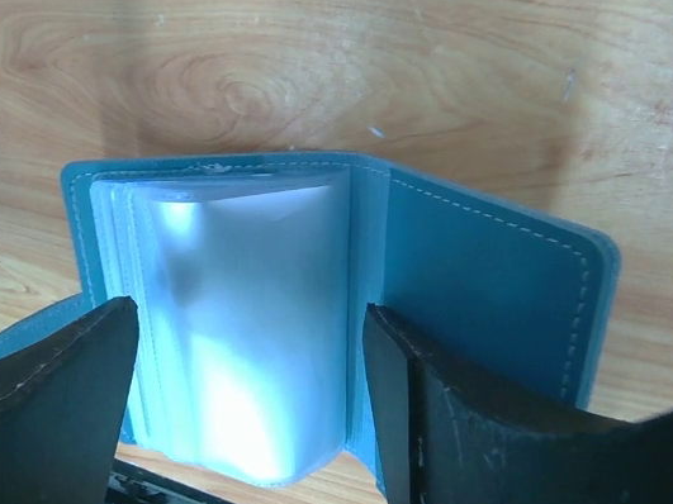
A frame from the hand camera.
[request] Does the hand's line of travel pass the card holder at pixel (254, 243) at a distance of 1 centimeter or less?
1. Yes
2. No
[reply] 2
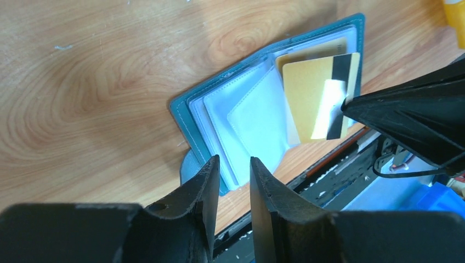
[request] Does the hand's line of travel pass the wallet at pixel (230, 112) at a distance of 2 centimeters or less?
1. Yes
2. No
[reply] 1
